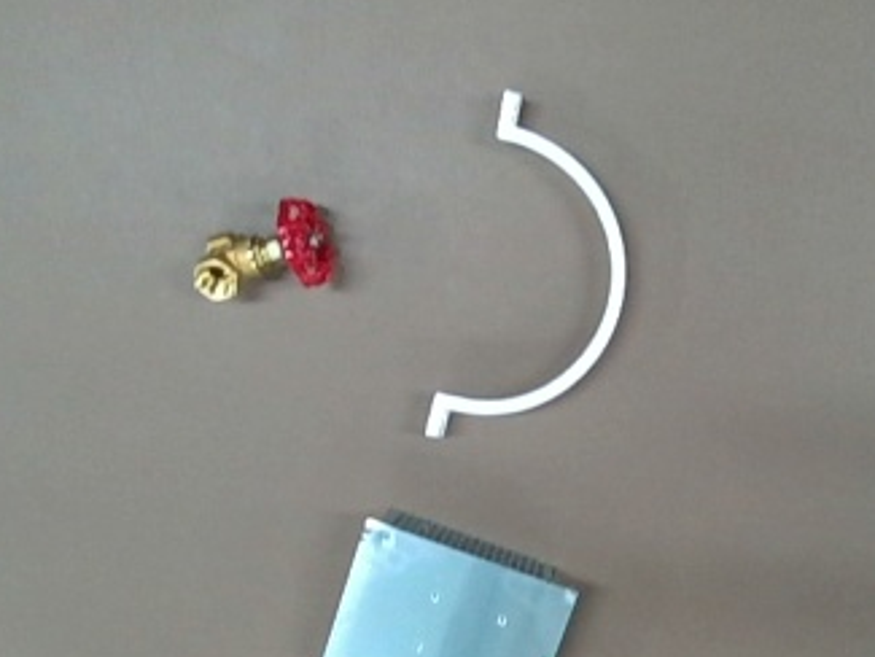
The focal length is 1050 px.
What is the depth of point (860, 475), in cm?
61.9
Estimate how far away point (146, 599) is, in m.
0.66
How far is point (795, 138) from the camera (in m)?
0.58
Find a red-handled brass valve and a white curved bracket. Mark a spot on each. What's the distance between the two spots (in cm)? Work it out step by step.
Red-handled brass valve: pixel (302, 251), depth ≈ 56.7 cm
White curved bracket: pixel (512, 133), depth ≈ 57.4 cm
Offset in the image plane ≈ 13.2 cm
Depth offset = 57.4 - 56.7 = 0.7 cm
Straight-line distance = sqrt(offset in the image plane^2 + depth offset^2) = sqrt(13.2^2 + 0.7^2) = 13.2 cm
